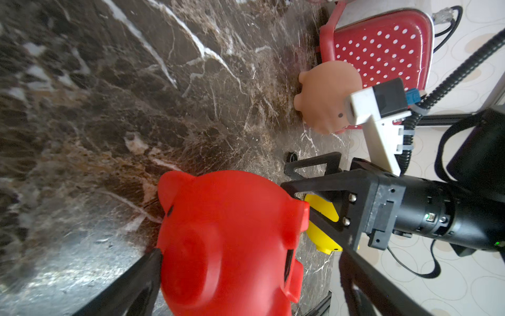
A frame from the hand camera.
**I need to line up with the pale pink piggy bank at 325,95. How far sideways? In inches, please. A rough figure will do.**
It comes to 5 in right.

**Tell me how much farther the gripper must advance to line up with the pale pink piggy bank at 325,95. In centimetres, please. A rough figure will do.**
Around 24 cm to go.

